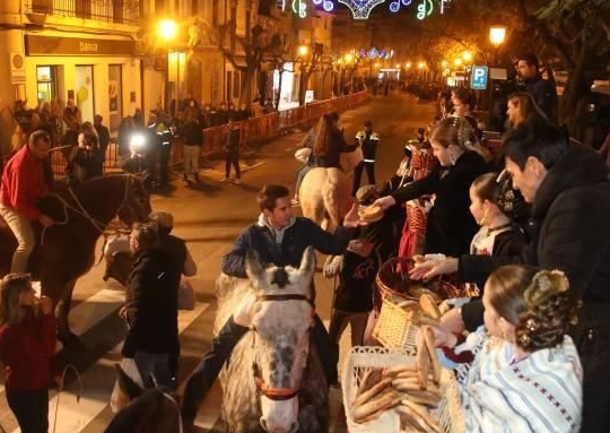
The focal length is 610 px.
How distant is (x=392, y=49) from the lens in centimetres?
8015

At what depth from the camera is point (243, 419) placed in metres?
4.35

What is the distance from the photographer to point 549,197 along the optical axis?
3362 millimetres

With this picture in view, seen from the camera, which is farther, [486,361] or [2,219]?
[2,219]

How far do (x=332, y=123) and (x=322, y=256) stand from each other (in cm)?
298

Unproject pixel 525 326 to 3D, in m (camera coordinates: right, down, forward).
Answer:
(0.90, 0.45, 2.56)

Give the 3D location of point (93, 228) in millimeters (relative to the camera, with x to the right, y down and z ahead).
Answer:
(-2917, 170, 8225)

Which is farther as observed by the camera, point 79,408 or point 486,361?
point 79,408

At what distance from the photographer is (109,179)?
8.61m

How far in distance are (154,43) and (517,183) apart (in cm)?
2837

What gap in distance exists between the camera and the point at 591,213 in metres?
3.16

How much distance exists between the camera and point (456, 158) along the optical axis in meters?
6.25

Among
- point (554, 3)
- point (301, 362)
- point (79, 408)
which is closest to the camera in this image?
point (301, 362)

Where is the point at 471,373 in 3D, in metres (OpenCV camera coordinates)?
(0.80, 0.76, 2.96)

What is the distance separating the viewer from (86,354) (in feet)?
24.7

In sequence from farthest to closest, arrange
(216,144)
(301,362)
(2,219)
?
1. (216,144)
2. (2,219)
3. (301,362)

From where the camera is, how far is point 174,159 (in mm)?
20018

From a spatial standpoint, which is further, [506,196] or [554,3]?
[554,3]

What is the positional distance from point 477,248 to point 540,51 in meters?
26.0

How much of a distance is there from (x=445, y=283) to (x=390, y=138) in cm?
2692

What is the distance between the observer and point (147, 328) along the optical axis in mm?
5357

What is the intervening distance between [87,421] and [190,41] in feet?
84.1

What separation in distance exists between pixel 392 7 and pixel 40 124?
721 inches
